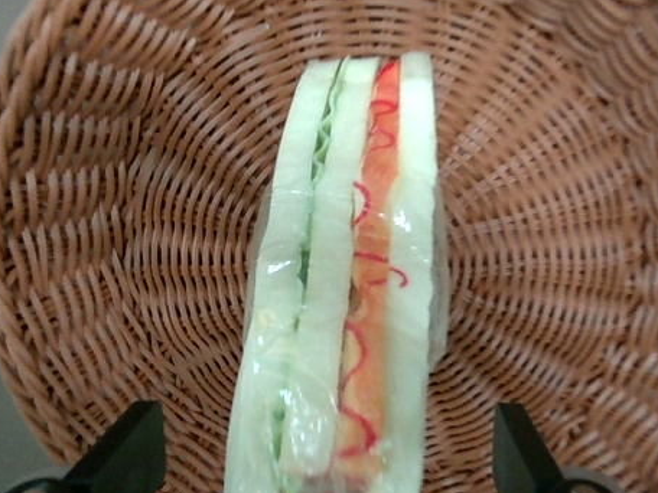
Q: which of the spot at (440, 49) and the spot at (185, 252) does the camera see from farther away
A: The spot at (185, 252) is deeper.
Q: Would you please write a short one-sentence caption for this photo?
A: A sandwich in clear plastic wrap lies in a brown wicker basket.
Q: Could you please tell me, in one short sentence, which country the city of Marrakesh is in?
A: Marrakesh is in Morocco.
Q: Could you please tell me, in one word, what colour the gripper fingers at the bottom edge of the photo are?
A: Black
Q: What distance is there between the spot at (185, 252) and the basket at pixel (602, 167)?
A: Around 17.6 centimetres.
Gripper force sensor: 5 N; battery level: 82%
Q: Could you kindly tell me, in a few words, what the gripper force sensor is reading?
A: 5 N
Q: Is the camera more than 7.7 centimetres away from the spot at (277, 290)? True or false?
A: True
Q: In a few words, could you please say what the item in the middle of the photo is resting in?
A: A woven wicker basket
Q: Along the viewing direction, how far away is the basket at pixel (602, 167)?
A: The camera is 21.4 centimetres from the basket at pixel (602, 167).
